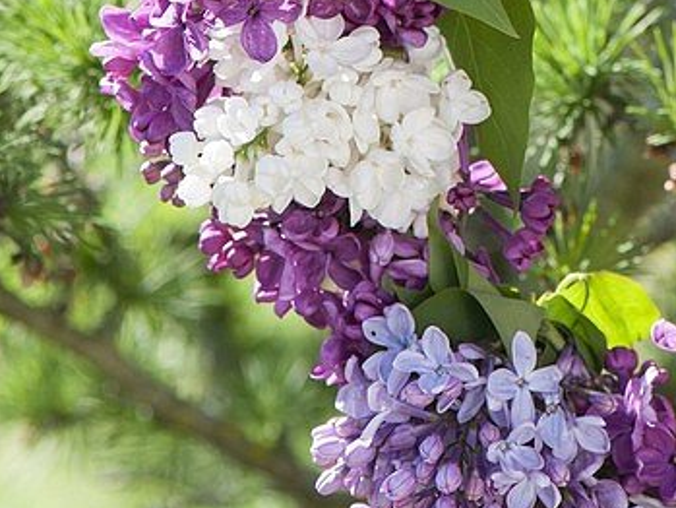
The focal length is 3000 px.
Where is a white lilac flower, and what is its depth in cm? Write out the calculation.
Pixel: (328, 127)
Endpoints: (171, 144), (487, 109)
Size in the image = sqrt((487 - 171)^2 + (144 - 109)^2) = 318 px
Real size ≈ 8.0 cm
Depth = focal length * real size / size in the image = 3000 * 8.0 / 318 = 75.5 cm
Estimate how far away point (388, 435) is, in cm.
74.8
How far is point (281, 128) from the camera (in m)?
0.752
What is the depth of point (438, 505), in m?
0.742
